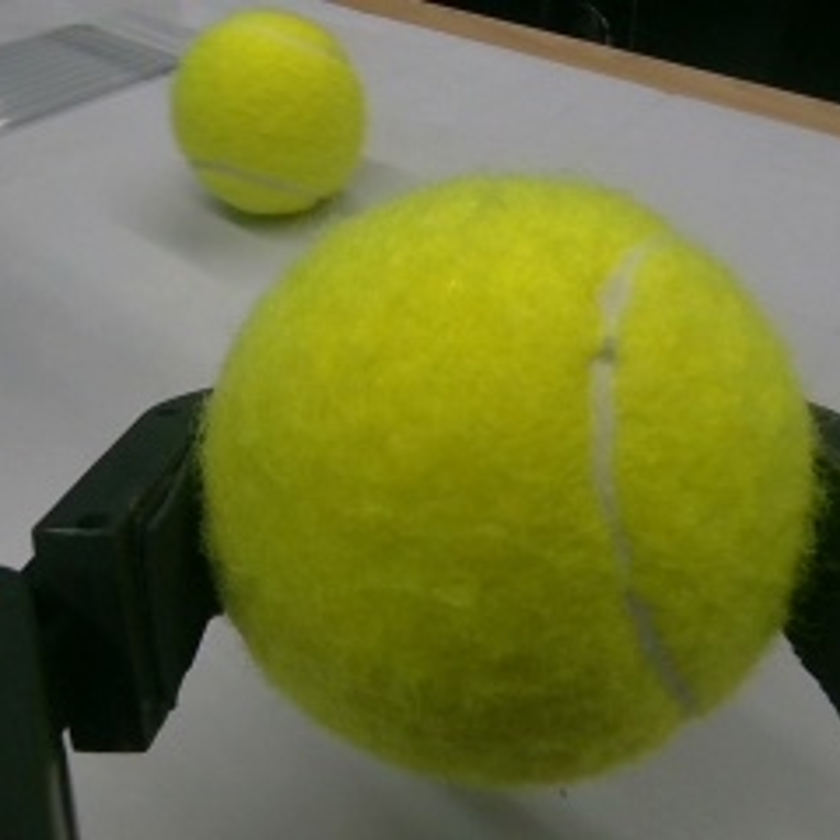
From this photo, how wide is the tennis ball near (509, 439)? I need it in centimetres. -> It's about 6.0 centimeters across.
